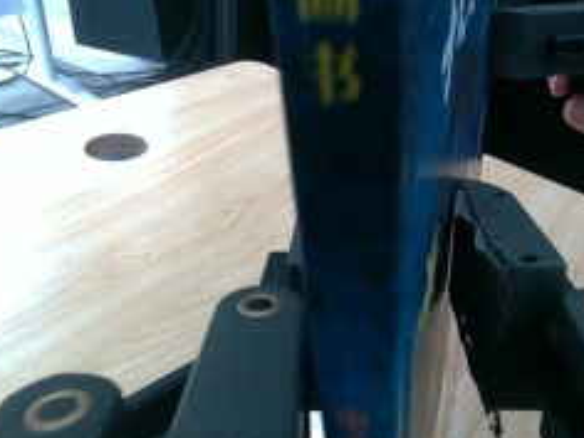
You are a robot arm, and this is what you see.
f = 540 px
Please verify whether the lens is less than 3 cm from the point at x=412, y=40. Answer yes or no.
No
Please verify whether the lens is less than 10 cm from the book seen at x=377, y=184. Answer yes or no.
Yes
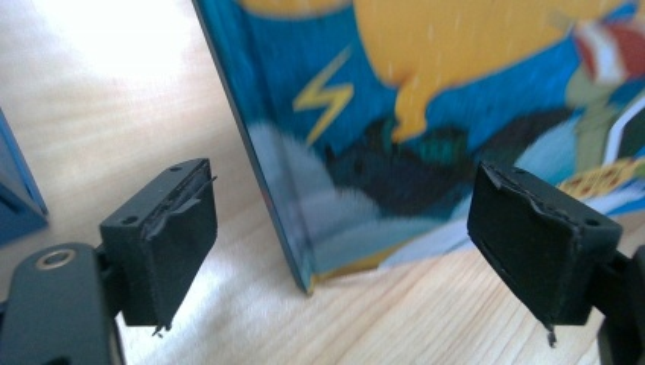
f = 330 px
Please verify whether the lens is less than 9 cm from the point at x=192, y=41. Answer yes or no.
No
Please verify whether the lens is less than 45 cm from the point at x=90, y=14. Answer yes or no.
Yes
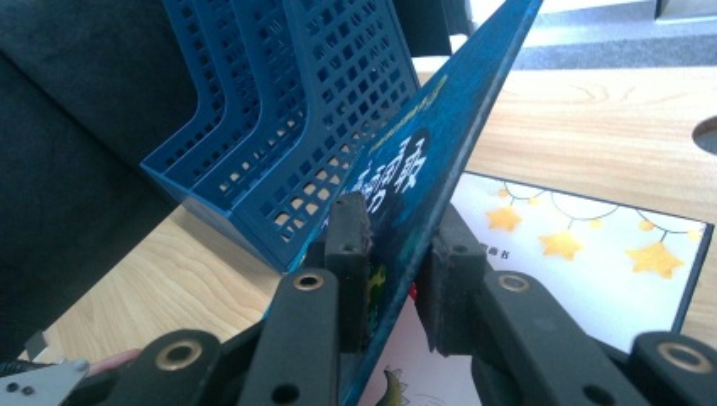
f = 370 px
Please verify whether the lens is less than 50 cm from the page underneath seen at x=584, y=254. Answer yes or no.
Yes
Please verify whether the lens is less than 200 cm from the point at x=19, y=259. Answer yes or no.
Yes
